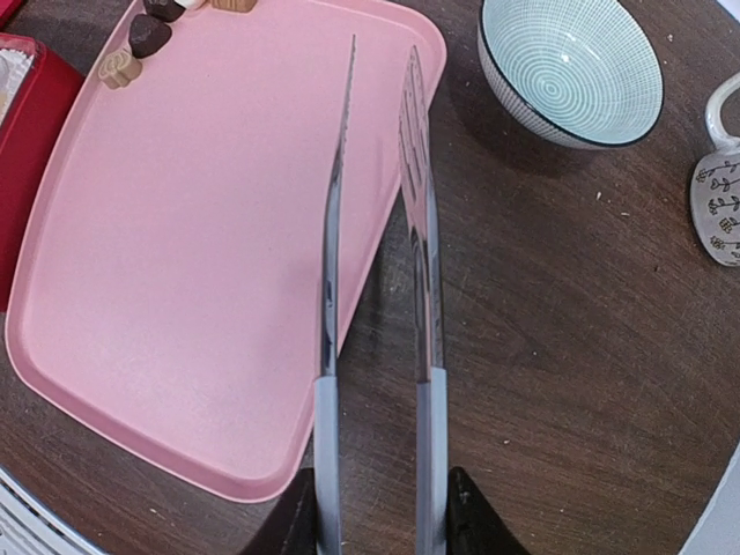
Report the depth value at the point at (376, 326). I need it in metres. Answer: 0.206 m
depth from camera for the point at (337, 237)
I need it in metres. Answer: 0.203 m
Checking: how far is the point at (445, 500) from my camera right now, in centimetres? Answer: 7.3 cm
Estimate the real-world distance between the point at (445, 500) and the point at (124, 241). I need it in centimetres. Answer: 21.6 cm
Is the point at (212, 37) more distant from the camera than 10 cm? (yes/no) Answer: Yes
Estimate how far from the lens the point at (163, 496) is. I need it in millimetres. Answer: 197 mm
